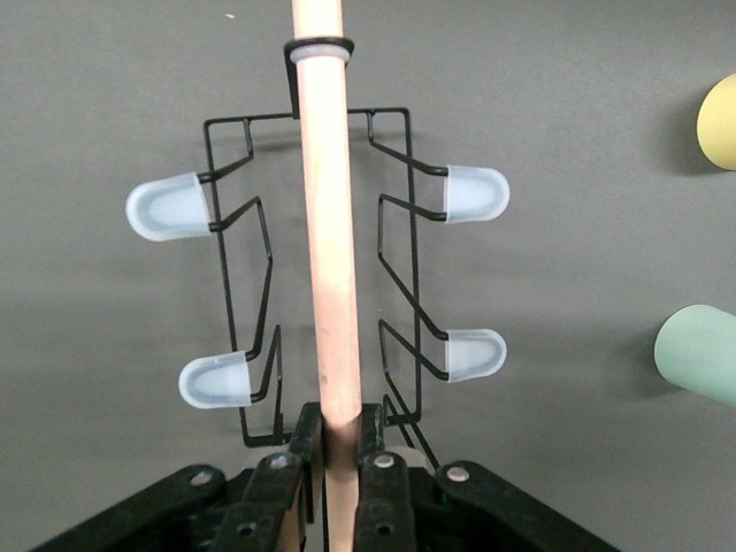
Prompt: Distance from camera to the point at (487,301): does it exceed 560mm? Answer in JSON.
Response: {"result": false}

Prompt: Can you tell how far the point at (545,170) is from the camera (millimetres)? Answer in JSON.
Response: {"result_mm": 348}

Prompt: Hey, which is nearer the camera, the point at (631,530) or the point at (560,223)? Answer in JSON.
Response: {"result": "point at (560,223)"}

Prompt: How far into the scene is the point at (562,37), counting from the camera (millimetres)? Answer in JSON.
Response: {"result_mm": 332}

Prompt: Give me the range from the camera to the point at (518,173). Measure in millimetres. Answer in JSON.
Response: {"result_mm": 347}

Prompt: Need depth of the point at (116,498) from the camera. Measure in millimetres. Answer in JSON.
Response: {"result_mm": 364}

